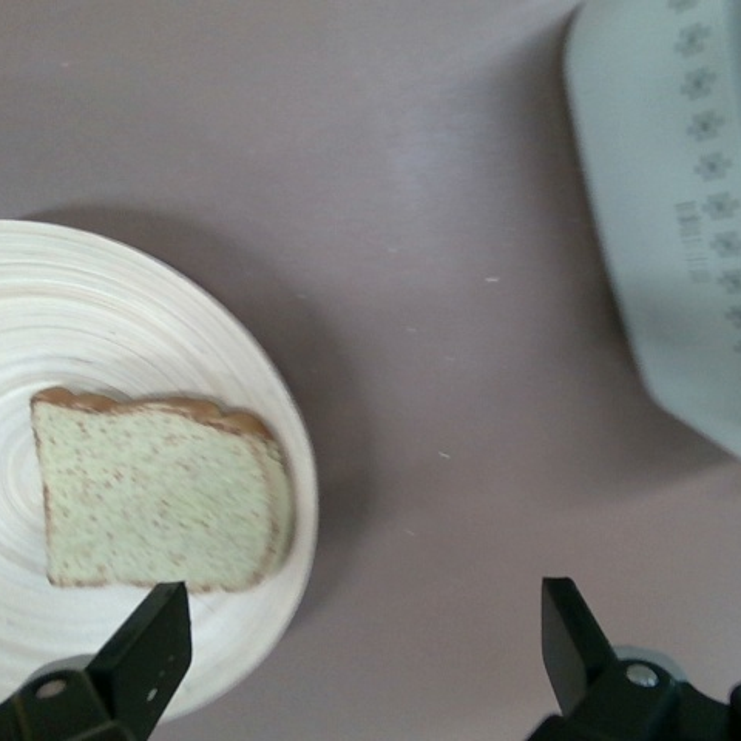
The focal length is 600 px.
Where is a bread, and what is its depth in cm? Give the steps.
Position in the image: (170, 490)
Edges: (44, 486), (291, 497)
Apparent size = sqrt((291 - 44)^2 + (497 - 486)^2) = 247 px
Real size: about 14.3 cm
Distance = focal length * real size / apparent size = 600 * 14.3 / 247 = 34.7 cm
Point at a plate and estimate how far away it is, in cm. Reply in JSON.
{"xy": [22, 307], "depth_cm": 32.7}
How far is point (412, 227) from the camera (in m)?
0.33
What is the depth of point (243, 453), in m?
0.32
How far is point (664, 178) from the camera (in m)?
0.23
